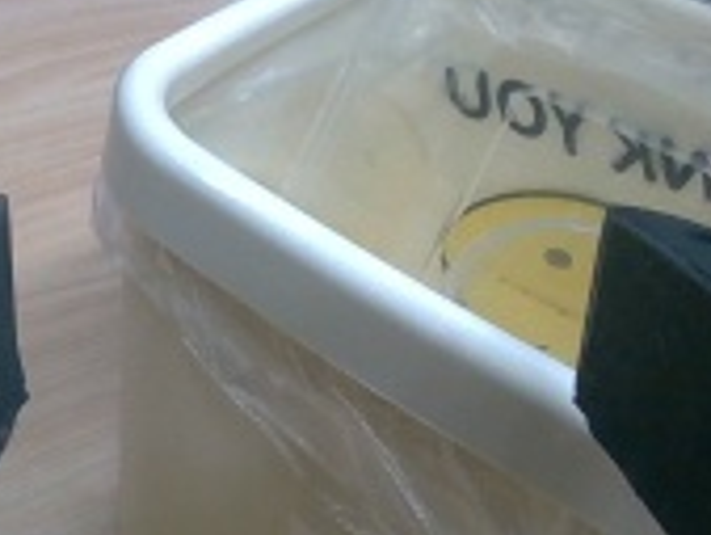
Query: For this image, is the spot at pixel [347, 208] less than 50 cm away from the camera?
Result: Yes.
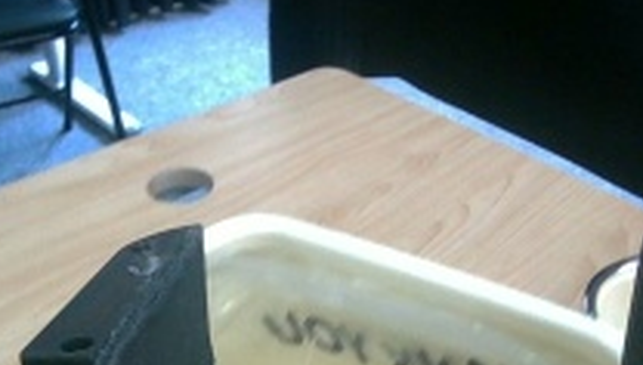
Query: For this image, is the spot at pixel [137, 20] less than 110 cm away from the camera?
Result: No.
